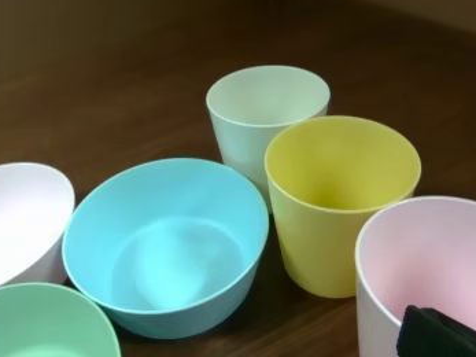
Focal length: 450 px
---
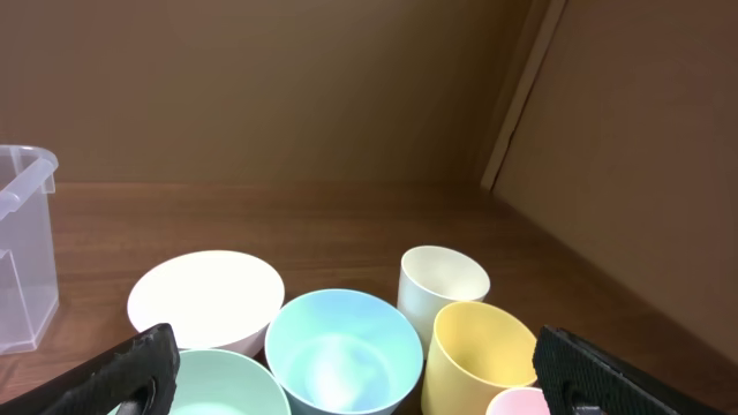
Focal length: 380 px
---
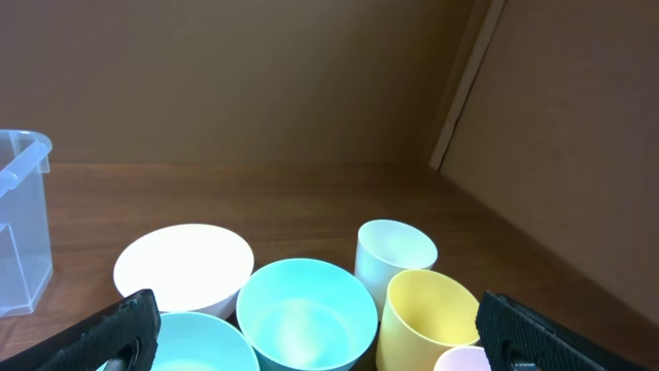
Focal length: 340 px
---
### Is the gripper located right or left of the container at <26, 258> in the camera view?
right

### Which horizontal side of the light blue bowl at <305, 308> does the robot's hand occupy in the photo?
right

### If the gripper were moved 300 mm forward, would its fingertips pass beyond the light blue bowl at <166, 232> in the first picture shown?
yes

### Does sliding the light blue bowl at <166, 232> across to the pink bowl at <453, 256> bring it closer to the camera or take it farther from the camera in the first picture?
closer

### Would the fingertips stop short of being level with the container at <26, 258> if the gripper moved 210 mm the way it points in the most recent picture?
no

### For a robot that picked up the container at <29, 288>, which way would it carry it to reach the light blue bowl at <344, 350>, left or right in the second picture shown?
right

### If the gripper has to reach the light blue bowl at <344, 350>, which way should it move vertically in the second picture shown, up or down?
down

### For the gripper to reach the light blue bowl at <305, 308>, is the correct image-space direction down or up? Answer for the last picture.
down

